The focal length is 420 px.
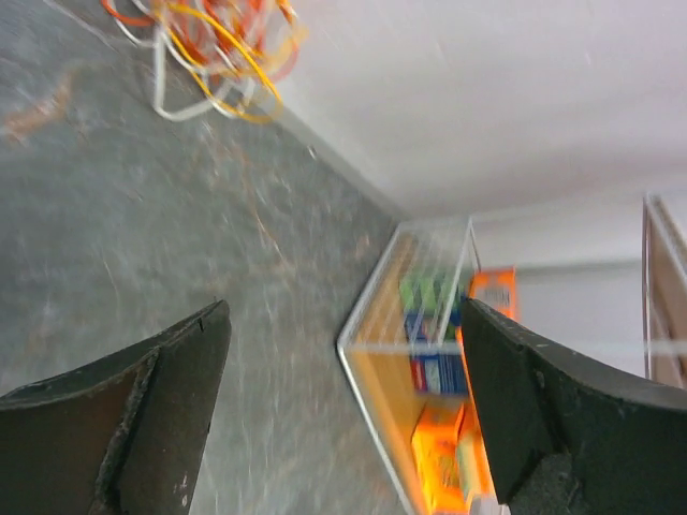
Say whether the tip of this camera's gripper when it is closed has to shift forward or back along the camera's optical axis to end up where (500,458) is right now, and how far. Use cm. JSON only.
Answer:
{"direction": "back", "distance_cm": 3.9}

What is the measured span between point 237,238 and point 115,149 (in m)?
0.081

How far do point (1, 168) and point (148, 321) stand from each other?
3.13 inches

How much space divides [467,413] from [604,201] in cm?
30.5

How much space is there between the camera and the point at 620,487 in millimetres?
65

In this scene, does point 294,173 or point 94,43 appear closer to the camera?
point 94,43

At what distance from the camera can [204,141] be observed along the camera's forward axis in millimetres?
228

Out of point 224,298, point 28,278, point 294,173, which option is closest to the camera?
point 28,278

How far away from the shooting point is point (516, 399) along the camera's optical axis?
0.101 metres

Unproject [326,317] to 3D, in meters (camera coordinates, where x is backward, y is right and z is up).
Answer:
(-0.323, -0.018, -0.045)

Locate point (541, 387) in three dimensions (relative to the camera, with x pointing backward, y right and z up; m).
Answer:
(-0.088, 0.040, -0.027)

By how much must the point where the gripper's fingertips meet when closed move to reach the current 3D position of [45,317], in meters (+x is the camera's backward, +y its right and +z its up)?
(-0.002, -0.108, -0.002)

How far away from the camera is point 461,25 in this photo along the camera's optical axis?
0.248 m

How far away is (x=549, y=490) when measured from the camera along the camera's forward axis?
85 millimetres

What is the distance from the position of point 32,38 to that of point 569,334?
2.725 feet

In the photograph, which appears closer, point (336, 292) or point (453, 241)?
point (336, 292)

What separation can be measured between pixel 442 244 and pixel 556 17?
22.7 centimetres

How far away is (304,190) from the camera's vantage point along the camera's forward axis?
31.2 cm

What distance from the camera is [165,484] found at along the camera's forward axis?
0.318 ft

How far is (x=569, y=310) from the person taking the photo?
0.774 metres

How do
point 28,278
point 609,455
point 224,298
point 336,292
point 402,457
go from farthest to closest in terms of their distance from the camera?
point 402,457 > point 336,292 > point 224,298 > point 28,278 > point 609,455

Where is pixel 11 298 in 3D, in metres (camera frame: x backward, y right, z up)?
(-0.142, -0.116, -0.014)

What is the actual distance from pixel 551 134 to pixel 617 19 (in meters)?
0.125

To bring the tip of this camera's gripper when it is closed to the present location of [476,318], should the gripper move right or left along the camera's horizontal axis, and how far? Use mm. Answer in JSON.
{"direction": "right", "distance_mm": 42}

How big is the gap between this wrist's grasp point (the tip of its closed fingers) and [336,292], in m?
0.192

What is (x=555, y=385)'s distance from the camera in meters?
0.082
